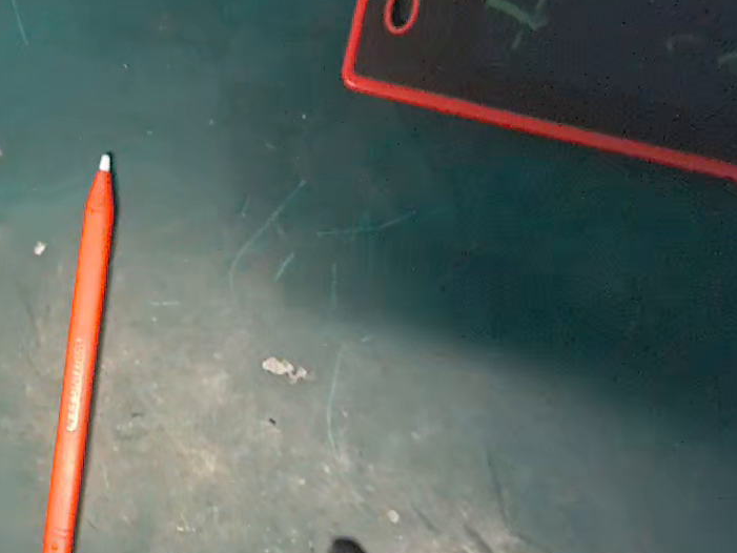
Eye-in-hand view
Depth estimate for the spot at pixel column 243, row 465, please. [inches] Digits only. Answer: 8.1
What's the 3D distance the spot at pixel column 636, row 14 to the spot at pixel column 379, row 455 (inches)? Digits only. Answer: 4.6
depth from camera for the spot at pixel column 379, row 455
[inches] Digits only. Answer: 8.0
